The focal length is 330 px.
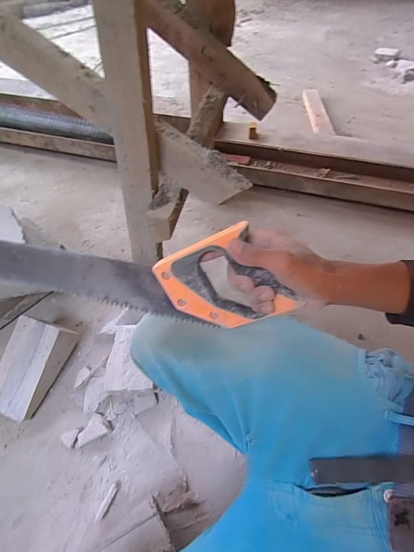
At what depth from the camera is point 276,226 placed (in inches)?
39.55

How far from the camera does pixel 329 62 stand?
5.242 ft

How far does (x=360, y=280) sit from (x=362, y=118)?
122.6cm

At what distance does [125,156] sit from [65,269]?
0.197 metres

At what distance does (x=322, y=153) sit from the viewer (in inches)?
41.70

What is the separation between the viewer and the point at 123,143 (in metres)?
0.500

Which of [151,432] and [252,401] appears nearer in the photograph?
[252,401]

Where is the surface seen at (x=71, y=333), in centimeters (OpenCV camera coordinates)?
(-30.3, 13.1, 72.7)

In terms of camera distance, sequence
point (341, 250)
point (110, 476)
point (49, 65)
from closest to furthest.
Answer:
point (49, 65) < point (110, 476) < point (341, 250)

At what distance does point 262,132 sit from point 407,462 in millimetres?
1010

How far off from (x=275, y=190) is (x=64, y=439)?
0.884 meters

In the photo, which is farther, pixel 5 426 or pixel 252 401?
pixel 5 426

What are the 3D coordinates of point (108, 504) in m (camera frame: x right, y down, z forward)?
(-0.179, 0.416, 0.572)

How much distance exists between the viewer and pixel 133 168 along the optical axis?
52.0 centimetres

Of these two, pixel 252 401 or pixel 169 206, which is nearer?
pixel 252 401

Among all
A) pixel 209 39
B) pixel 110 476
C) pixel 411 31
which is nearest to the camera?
pixel 110 476

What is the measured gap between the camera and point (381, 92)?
1436 mm

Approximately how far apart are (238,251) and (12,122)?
1248 mm

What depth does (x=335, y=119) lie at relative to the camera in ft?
4.313

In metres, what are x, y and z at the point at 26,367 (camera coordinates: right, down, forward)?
(-0.373, 0.191, 0.663)

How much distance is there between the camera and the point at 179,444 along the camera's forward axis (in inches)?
24.77

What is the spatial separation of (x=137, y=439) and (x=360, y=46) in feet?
6.465

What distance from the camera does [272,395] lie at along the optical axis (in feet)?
1.279
